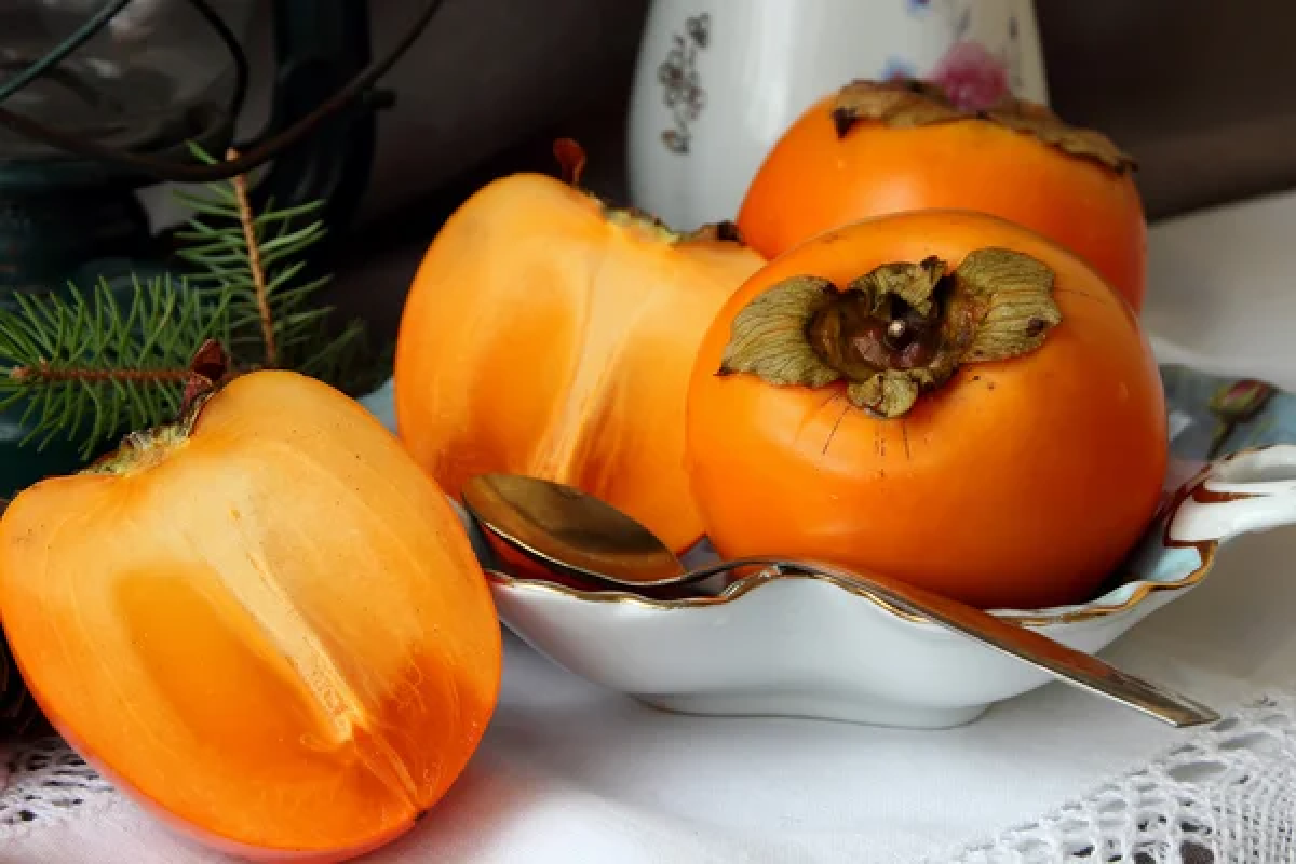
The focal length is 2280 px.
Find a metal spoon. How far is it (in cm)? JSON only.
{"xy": [651, 564], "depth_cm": 39.4}
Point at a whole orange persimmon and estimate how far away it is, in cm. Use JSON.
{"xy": [929, 413], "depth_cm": 35.9}
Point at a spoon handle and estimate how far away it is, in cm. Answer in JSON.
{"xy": [1011, 644], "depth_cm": 34.2}
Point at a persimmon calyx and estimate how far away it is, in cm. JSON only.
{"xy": [897, 327], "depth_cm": 36.6}
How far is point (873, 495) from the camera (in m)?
0.361
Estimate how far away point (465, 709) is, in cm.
35.0
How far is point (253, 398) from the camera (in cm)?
35.9
